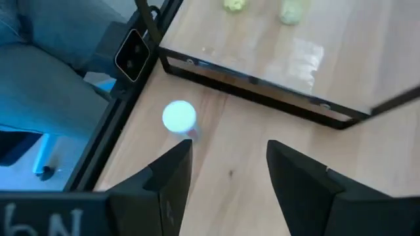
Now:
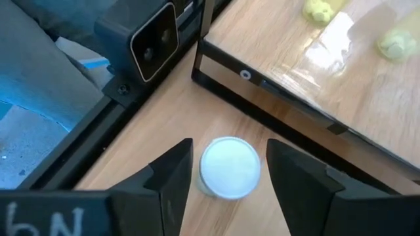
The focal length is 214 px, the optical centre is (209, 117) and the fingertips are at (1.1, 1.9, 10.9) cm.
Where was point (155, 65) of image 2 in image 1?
[137, 70]
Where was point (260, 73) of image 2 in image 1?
[197, 58]
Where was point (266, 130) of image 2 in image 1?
[222, 93]
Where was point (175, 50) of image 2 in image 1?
[148, 56]
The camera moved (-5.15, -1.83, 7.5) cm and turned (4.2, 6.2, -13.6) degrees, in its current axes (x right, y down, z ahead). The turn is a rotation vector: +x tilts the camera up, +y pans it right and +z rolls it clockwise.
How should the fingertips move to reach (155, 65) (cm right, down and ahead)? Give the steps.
Match in image 1: (137, 70)
Lens distortion: small
With the camera's turn undone = (137, 70) rotated by (-4.2, -6.2, 13.6) degrees = (124, 66)
Parallax in x = 124 − 155 = -31 px
Pixels from centre = 124 − 209 = -85 px
Depth = (focal length × move right − pixels from centre × move ahead) / parallax = (214 × (-5.15) − (-85) × 7.5) / (-31) = (-1102.1 − (-637.5)) / (-31) = -464.6 / (-31) = 15.0 cm
Right of the camera = (x − centre x) × depth / focal length = (155 − 209) × 15.0 / 214 = -3.8 cm
Down from the camera = (y − centre y) × depth / focal length = (65 − 117) × 15.0 / 214 = -3.6 cm
Offset = (right, down, depth) − fingertips = (-3.8, -3.6, 15.0) − (1.1, 1.9, 10.9) = (-4.9, -5.5, 4.1) cm
If I closed now, would that point be between the fingertips? no
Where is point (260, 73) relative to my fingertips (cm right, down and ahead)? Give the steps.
Match in image 1: (197, 58)
Lens distortion: small
With the camera's turn undone = (197, 58) rotated by (-4.2, -6.2, 13.6) degrees = (186, 70)
Parallax in x = 186 − 260 = -74 px
Pixels from centre = 186 − 209 = -23 px
Depth = (focal length × move right − pixels from centre × move ahead) / parallax = (214 × (-5.15) − (-23) × 7.5) / (-74) = (-1102.1 − (-172.5)) / (-74) = -929.6 / (-74) = 12.6 cm
Right of the camera = (x − centre x) × depth / focal length = (260 − 209) × 12.6 / 214 = 3.0 cm
Down from the camera = (y − centre y) × depth / focal length = (73 − 117) × 12.6 / 214 = -2.6 cm
Offset = (right, down, depth) − fingertips = (3.0, -2.6, 12.6) − (1.1, 1.9, 10.9) = (1.9, -4.5, 1.7) cm
If I closed now, would that point be between the fingertips? no
